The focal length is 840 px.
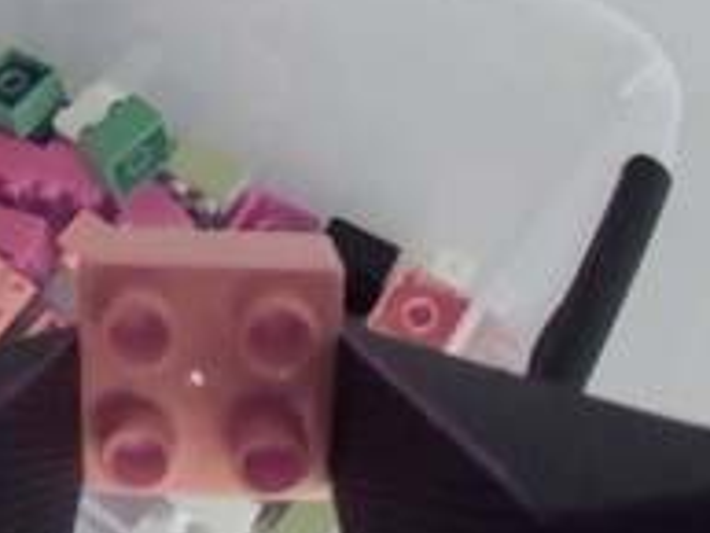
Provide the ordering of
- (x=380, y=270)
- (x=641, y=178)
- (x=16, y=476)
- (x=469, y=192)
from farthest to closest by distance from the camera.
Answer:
(x=380, y=270) → (x=469, y=192) → (x=641, y=178) → (x=16, y=476)

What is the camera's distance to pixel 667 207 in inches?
15.63

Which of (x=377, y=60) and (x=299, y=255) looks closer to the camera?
(x=299, y=255)

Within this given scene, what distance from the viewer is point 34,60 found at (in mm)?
347

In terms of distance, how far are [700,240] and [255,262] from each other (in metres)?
0.343

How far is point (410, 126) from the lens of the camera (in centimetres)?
28.0

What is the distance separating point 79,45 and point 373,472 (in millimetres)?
305

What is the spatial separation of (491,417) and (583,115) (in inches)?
7.11

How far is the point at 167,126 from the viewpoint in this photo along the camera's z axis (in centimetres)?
35.5

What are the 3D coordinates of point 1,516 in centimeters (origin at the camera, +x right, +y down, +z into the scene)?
(-3.1, 2.4, 7.0)

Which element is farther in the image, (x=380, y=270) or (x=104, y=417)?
(x=380, y=270)

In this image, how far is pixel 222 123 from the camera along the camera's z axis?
0.335 meters

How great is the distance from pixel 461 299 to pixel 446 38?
112 millimetres

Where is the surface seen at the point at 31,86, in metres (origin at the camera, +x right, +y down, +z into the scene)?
(-0.145, -0.080, 0.351)

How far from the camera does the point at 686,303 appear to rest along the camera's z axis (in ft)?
1.240

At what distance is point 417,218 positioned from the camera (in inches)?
12.65

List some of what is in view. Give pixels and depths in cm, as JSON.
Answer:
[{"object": "container", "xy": [524, 56], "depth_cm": 23.0}]

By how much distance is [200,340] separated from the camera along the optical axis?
10.2 centimetres
